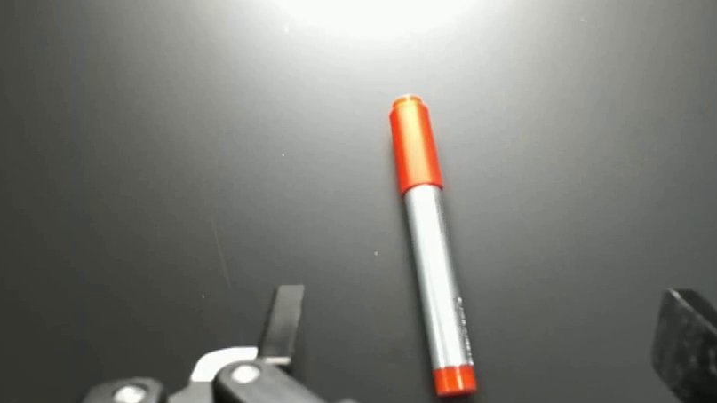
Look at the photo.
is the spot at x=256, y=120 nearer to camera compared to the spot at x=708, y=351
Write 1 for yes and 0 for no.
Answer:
0
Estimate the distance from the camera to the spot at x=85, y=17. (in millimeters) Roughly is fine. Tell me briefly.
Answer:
Roughly 373mm from the viewpoint.
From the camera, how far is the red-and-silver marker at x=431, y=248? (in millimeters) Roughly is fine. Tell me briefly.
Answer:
280mm from the camera.
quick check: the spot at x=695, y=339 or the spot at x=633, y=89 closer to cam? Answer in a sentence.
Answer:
The spot at x=695, y=339 is nearer the lens.
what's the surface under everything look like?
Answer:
smooth dark grey surface
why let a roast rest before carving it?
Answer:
Resting lets the juices settle so less runs out when you slice it.
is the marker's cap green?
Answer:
no, it's orange-red
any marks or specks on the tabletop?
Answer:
Yes, there are a few tiny light specks and a faint thin scratch on it.
